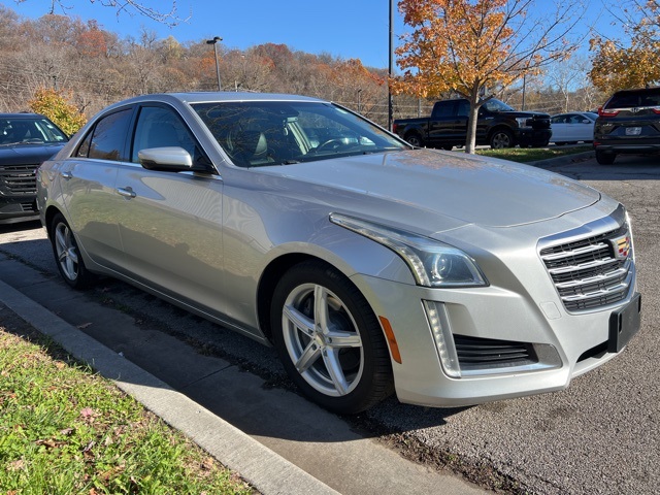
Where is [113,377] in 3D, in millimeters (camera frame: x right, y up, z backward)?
(-1224, -739, -3049)

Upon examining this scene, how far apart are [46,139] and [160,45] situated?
12607mm

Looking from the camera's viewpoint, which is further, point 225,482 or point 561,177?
point 561,177

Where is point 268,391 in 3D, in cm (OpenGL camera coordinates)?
(-35, -83, -311)

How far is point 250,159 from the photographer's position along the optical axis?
3246 mm

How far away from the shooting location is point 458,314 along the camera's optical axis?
221 cm

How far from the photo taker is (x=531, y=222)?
2441mm

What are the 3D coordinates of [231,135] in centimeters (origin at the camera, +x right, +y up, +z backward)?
(-62, 71, -340)

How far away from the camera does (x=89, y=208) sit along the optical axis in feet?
14.4

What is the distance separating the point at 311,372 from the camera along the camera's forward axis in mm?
2873

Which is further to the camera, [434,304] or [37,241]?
[37,241]

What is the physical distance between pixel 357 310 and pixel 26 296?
11.5 feet

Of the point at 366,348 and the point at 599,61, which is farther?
the point at 599,61

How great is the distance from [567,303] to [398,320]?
29.3 inches

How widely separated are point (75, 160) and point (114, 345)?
185 centimetres

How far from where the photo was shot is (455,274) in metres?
2.23

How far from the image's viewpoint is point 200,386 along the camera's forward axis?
3215mm

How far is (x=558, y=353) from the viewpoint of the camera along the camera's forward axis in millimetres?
2285

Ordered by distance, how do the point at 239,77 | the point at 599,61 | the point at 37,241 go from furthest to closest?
the point at 239,77, the point at 599,61, the point at 37,241

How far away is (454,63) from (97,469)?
40.8 ft

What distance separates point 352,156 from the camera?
11.6 ft

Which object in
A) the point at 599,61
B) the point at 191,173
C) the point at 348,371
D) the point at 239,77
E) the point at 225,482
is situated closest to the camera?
the point at 225,482

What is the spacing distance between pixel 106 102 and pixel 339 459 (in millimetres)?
33242
